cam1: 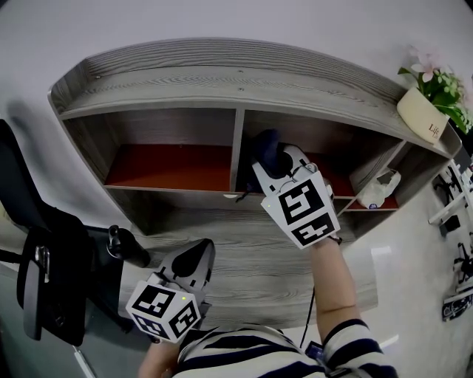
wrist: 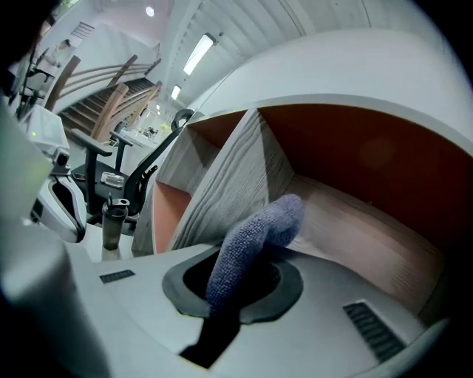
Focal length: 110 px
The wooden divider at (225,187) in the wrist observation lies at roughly 103 millimeters from the camera.
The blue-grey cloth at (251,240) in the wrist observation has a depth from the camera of 60 millimeters.
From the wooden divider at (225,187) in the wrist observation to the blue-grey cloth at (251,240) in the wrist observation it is 55 millimeters.
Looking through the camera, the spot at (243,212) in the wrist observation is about 135 millimeters away.
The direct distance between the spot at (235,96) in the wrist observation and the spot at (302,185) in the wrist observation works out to 618 millimeters.
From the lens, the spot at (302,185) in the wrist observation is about 167 millimeters away.
